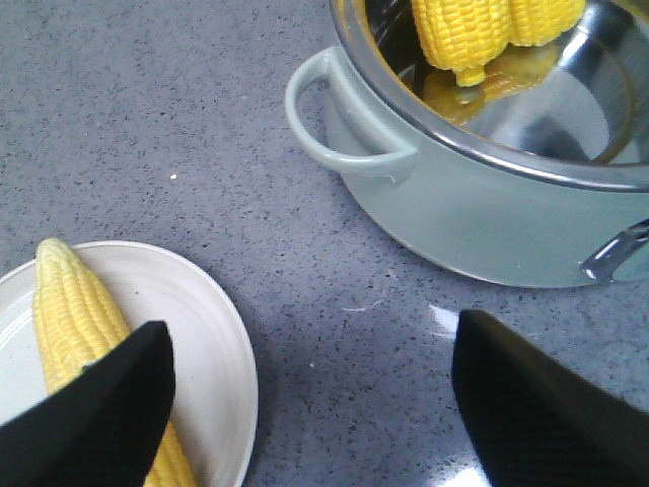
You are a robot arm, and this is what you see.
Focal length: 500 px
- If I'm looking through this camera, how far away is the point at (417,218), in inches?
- I'd estimate 10.4 in.
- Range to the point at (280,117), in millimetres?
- Roughly 386 mm from the viewpoint.
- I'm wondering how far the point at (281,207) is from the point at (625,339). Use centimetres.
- I get 22.7 cm.
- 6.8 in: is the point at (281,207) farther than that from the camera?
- yes
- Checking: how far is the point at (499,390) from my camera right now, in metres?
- 0.096 m, roughly.
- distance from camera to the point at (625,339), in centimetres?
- Approximately 29.9 cm.
